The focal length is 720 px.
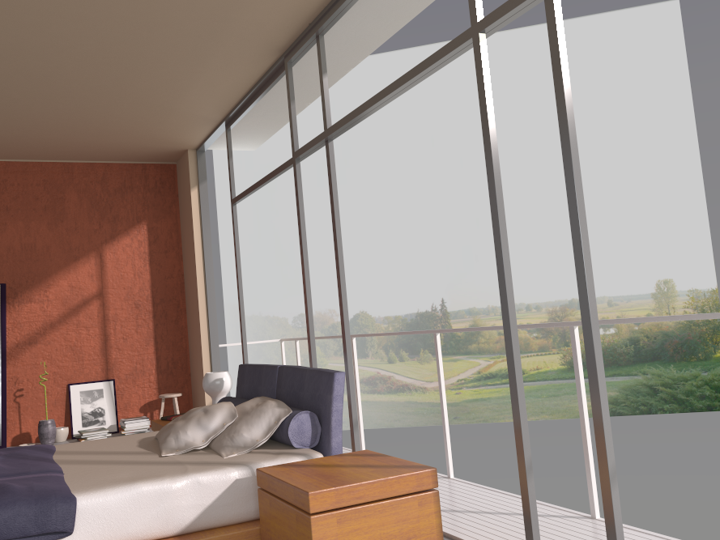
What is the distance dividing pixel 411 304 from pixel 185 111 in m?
18.2

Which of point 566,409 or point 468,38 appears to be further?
point 566,409

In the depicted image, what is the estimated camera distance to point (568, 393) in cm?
2270

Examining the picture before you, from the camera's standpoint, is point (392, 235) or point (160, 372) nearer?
point (160, 372)

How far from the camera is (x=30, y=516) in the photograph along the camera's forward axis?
2.85 m

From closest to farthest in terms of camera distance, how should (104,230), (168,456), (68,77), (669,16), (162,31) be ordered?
(168,456) → (162,31) → (68,77) → (104,230) → (669,16)

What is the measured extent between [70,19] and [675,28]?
2241 cm

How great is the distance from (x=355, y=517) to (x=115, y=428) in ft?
17.4

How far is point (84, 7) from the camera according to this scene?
4.17m

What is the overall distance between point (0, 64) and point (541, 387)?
20462mm

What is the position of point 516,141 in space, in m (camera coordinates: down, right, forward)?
(-4.19, 5.08, 23.47)

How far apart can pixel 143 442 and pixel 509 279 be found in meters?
2.54

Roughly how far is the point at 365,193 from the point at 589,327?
2205 cm

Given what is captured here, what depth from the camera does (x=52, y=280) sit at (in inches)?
288

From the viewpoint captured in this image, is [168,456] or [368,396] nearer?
[168,456]

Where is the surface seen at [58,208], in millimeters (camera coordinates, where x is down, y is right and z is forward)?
(-644, -3153, 7427)

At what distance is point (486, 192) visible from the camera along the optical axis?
23601 millimetres

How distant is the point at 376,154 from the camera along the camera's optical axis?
24.5 metres

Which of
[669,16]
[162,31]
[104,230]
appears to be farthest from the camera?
[669,16]

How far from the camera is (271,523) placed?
3059 millimetres

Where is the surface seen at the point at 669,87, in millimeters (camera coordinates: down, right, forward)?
(-5652, 9587, 22491)

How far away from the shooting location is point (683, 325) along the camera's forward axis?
2205cm

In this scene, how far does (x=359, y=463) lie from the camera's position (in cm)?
314
